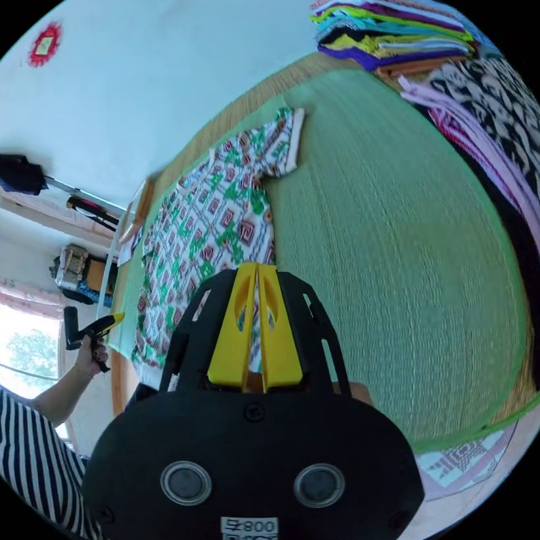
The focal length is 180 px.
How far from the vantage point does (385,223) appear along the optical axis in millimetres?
199

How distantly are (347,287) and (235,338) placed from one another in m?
0.17

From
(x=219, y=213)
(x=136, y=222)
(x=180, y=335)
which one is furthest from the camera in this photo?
(x=136, y=222)

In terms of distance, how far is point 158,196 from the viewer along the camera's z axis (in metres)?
0.81

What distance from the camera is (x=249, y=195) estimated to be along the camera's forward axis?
1.139ft

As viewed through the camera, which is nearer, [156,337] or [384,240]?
[384,240]

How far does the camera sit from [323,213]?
253 mm

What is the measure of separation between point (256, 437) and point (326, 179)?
310 mm

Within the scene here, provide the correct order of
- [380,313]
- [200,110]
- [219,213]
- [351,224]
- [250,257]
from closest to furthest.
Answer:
[380,313] < [351,224] < [250,257] < [219,213] < [200,110]

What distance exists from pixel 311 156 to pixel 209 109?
0.73 metres

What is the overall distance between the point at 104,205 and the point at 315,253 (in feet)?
5.72

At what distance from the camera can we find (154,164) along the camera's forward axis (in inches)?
34.81

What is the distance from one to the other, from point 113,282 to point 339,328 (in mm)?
2964

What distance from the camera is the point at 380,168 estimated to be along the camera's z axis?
21.8 cm

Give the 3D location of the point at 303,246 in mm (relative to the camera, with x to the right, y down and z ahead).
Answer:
(48, -33, 257)

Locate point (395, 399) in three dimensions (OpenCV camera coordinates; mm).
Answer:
(131, 131, 136)

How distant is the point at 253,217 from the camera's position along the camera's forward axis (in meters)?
0.32

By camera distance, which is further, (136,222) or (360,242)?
(136,222)

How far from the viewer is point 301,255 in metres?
0.26

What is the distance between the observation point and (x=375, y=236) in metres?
0.20

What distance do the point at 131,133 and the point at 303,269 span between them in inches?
45.26

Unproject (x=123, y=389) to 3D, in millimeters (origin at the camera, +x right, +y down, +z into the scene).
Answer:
(-2537, 2122, 2178)

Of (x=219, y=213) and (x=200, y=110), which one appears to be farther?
(x=200, y=110)
